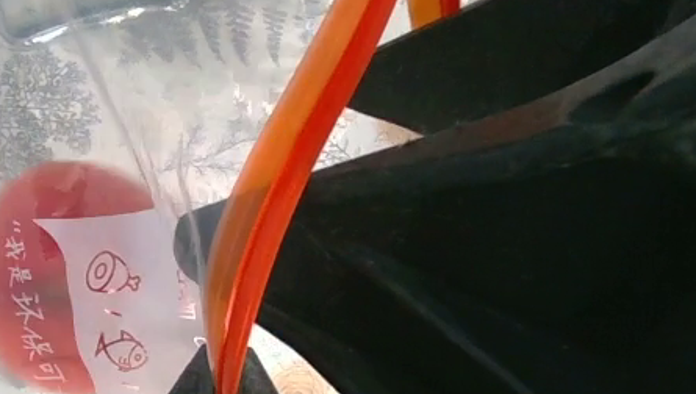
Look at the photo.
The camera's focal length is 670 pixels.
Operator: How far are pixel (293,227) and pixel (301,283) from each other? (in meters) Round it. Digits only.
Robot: 0.01
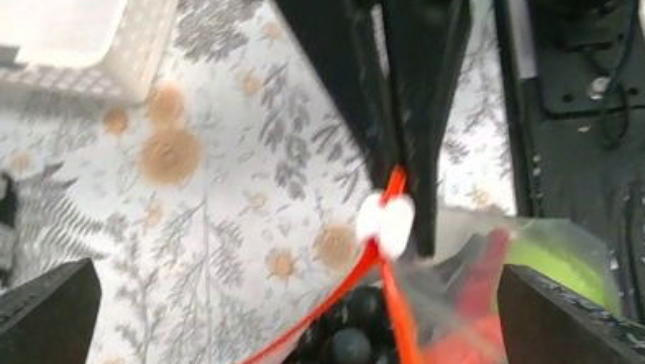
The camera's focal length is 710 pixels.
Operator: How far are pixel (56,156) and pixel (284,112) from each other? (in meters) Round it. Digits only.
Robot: 0.18
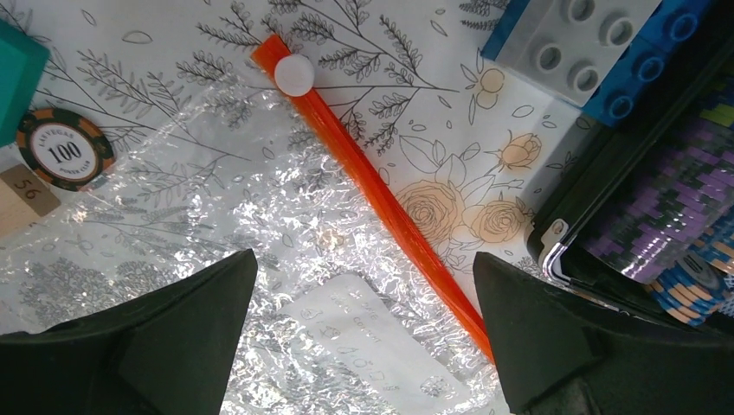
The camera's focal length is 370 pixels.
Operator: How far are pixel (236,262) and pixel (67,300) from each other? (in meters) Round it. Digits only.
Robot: 0.16
